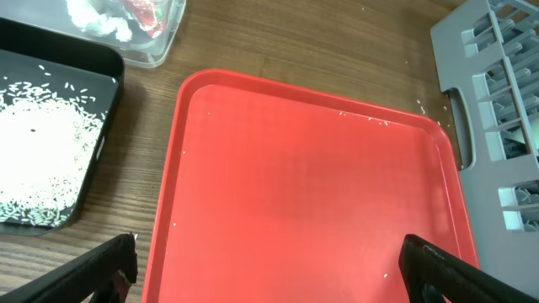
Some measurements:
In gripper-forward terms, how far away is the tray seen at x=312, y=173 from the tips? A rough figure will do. 22cm
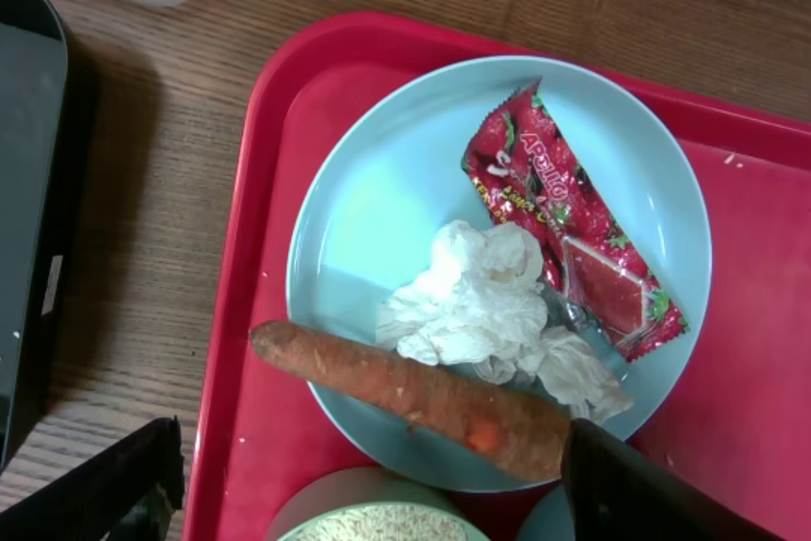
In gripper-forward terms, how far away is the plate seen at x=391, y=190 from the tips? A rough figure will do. 13cm
